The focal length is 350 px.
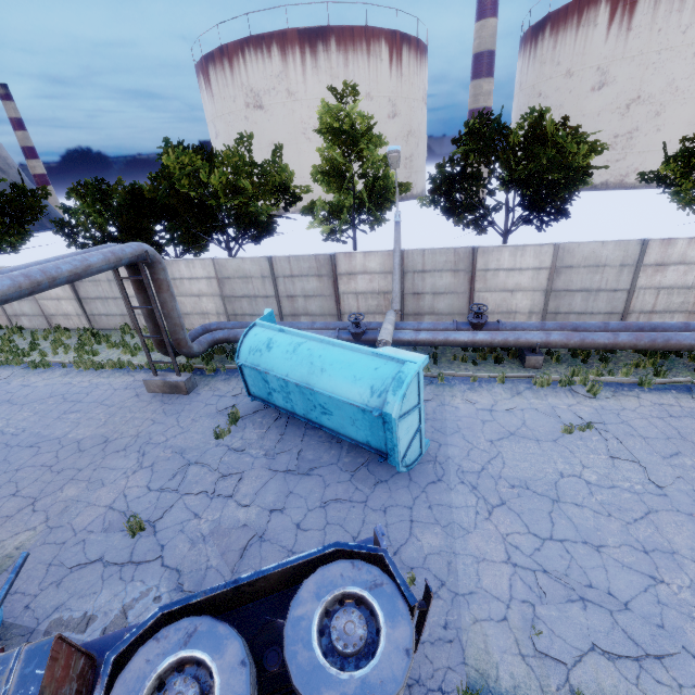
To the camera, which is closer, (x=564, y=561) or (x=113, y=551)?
(x=564, y=561)

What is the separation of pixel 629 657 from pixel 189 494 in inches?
345

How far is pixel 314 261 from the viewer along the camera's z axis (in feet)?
49.8

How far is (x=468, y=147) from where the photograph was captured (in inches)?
620

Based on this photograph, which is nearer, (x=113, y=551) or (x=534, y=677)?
(x=534, y=677)

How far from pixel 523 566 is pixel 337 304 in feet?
38.9

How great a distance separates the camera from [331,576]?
377cm

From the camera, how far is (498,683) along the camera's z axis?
498 centimetres

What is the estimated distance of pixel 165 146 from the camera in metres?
16.9

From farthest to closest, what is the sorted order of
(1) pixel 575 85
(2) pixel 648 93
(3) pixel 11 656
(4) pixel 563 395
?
(1) pixel 575 85, (2) pixel 648 93, (4) pixel 563 395, (3) pixel 11 656

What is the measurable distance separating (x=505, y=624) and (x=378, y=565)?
3186mm

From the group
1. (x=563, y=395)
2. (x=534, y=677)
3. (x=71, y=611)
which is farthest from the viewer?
(x=563, y=395)

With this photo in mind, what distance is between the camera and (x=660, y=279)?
42.5 feet

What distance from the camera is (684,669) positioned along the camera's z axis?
16.3ft

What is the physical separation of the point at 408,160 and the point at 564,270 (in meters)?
77.0

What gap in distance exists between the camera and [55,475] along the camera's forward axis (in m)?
9.53

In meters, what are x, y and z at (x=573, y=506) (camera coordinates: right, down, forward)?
(4.82, 3.38, 7.39)

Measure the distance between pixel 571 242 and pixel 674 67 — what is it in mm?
72298

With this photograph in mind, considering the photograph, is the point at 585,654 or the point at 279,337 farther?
the point at 279,337

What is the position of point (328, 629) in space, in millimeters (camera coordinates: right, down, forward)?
(-194, 2872, 3541)

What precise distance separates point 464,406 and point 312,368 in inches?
199

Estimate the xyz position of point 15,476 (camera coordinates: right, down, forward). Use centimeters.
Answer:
(-918, 356, 962)

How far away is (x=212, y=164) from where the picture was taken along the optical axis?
15.8 meters
